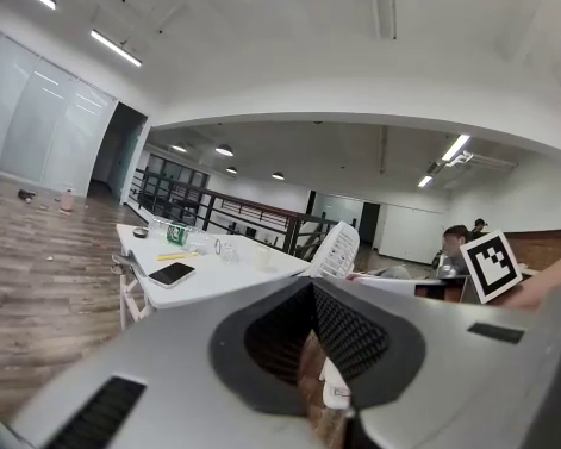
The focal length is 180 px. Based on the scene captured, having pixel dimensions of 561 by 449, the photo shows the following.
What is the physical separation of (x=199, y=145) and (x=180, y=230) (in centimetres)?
627.7

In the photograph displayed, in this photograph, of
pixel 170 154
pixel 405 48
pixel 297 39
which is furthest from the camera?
pixel 170 154

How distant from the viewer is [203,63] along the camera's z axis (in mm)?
2803

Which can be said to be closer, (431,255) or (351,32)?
(351,32)

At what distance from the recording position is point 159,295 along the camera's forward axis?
14.82 inches

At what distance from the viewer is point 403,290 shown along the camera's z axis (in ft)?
0.529

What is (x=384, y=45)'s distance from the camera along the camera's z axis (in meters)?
1.202

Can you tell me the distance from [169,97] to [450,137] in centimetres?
679.2

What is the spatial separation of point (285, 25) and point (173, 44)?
2.574 m

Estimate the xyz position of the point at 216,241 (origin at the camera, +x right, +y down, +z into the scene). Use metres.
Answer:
(-0.273, 0.076, 0.764)

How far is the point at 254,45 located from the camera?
2108 millimetres

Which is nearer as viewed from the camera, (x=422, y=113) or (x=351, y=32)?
(x=422, y=113)

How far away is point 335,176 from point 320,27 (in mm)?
4687

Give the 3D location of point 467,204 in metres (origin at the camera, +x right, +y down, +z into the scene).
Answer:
(5.182, -0.270, 3.391)

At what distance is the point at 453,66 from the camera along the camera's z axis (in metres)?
0.848

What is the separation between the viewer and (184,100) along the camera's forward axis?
122.35 inches

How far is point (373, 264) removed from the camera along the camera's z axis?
14.976 ft

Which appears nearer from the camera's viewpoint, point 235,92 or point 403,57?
point 403,57

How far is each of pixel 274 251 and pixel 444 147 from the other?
4.639 metres

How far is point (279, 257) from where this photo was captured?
3.228ft

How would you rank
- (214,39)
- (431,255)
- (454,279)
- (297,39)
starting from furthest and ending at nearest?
(431,255), (214,39), (297,39), (454,279)

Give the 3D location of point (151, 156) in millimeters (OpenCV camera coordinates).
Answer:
(-4989, -2313, 5846)

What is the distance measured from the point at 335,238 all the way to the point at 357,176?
20.155ft
